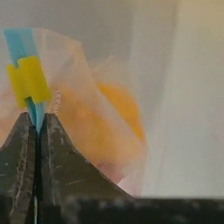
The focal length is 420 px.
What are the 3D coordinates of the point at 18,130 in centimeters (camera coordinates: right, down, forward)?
(-2.8, 0.6, 12.0)

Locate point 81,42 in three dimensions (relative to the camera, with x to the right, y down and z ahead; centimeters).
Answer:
(-3.0, -6.6, 39.0)

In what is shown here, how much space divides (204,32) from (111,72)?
0.088 metres

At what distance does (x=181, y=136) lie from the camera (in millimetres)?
383

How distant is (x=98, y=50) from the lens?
1.276 ft

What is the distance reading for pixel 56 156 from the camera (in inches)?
4.00

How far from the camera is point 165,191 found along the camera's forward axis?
38.4 cm

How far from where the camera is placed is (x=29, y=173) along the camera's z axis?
0.094 metres

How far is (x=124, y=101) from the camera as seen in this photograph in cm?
38.7

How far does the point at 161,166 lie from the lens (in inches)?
15.12

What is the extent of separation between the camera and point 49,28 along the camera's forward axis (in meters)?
0.393

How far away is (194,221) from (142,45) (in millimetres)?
356

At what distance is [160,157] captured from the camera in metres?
0.384

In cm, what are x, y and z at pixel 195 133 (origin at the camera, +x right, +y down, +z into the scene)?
(7.0, 1.8, 38.1)

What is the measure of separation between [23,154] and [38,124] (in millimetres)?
27

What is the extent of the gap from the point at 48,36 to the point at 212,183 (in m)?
0.197
